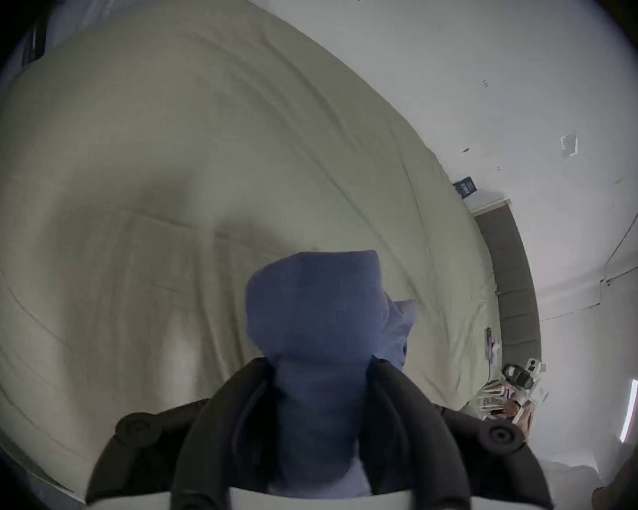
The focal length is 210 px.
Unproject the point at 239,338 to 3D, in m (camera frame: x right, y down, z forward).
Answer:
(-0.059, 0.061, 0.141)

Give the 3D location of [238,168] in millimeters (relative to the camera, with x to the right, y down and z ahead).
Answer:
(-76, -82, 179)

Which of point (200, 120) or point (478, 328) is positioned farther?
point (478, 328)

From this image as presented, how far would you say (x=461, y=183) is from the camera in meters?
1.15

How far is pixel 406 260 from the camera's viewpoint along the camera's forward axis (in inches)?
12.94

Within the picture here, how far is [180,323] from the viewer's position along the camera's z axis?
0.12 meters

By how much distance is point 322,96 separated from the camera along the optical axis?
0.33 meters

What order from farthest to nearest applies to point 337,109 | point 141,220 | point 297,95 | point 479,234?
1. point 479,234
2. point 337,109
3. point 297,95
4. point 141,220

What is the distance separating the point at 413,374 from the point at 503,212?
1534 millimetres

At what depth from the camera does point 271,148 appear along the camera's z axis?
0.21 m

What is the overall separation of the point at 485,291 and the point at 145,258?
4.044 ft

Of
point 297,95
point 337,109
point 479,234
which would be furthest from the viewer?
point 479,234

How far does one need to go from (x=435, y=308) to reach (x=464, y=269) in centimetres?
38.5

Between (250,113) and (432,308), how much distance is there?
429 mm

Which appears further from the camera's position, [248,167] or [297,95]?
[297,95]

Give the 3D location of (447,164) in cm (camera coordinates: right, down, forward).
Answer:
(76.0, -55.3, 103.9)

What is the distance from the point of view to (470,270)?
69.1cm

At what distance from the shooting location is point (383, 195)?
0.34 m

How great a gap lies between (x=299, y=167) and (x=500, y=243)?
1.51 meters

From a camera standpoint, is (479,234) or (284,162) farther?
(479,234)

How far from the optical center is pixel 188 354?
114 mm

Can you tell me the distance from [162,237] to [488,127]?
4.462 ft

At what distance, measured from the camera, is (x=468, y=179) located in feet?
3.61
